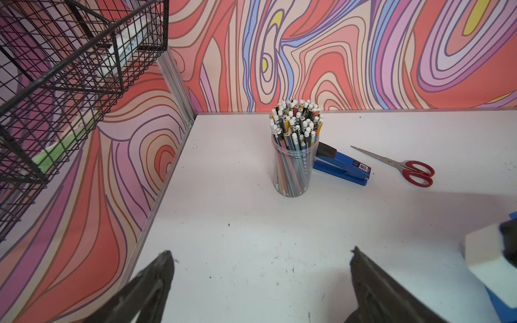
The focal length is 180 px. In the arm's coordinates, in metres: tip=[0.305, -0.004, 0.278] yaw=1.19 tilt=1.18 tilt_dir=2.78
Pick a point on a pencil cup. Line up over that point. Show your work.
Pencil cup: pixel (293, 167)
Spot straight below the gripper: (268, 305)
Error right in the image ~ 0.055 m
Error up in the image ~ 0.181 m
Image right, in the arm's axes = (cos(yaw), sin(yaw)) = (cos(1.19), sin(1.19)) = (0.372, 0.928)
Image up, in the arm's axes = (-sin(yaw), cos(yaw)) = (-0.928, 0.372)
Move = error right * image right + error up * image up = 0.055 * (0.372, 0.928) + 0.181 * (-0.928, 0.372) = (-0.148, 0.118) m
Target = tip + move = (0.305, -0.004) + (-0.148, 0.118) = (0.157, 0.114) m
Length of the move = sqrt((-0.148)**2 + 0.118**2) = 0.189 m
Lined up already (within 0.02 m)? 0.189 >= 0.02, so no
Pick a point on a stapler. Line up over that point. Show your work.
Stapler: pixel (341, 167)
Spot straight below the gripper: (268, 305)
Error right in the image ~ 0.172 m
Error up in the image ~ 0.228 m
Image right, in the arm's axes = (cos(yaw), sin(yaw)) = (cos(1.19), sin(1.19)) = (0.372, 0.928)
Image up, in the arm's axes = (-sin(yaw), cos(yaw)) = (-0.928, 0.372)
Move = error right * image right + error up * image up = 0.172 * (0.372, 0.928) + 0.228 * (-0.928, 0.372) = (-0.148, 0.244) m
Target = tip + move = (0.305, -0.004) + (-0.148, 0.244) = (0.157, 0.240) m
Length of the move = sqrt((-0.148)**2 + 0.244**2) = 0.285 m
Lined up already (within 0.02 m)? 0.285 >= 0.02, so no
